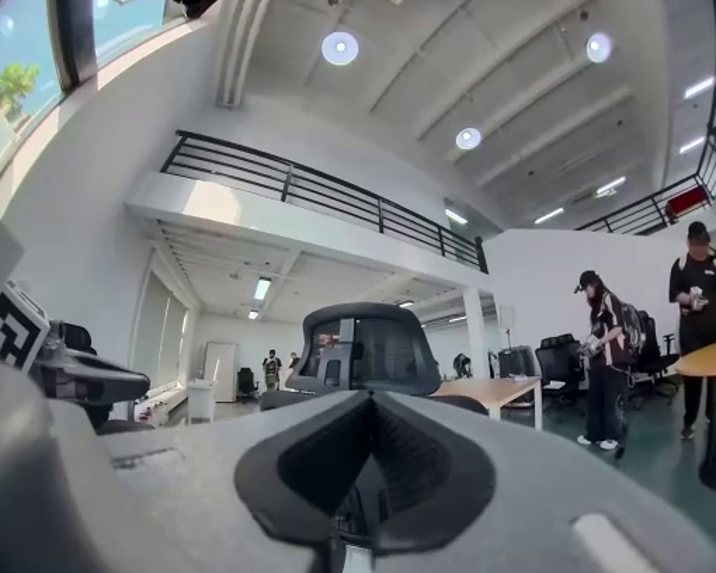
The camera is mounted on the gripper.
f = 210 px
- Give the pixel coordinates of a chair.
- [354, 346]
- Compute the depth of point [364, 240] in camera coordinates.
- 8.4 feet
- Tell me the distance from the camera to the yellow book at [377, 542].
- can't see any yellow book
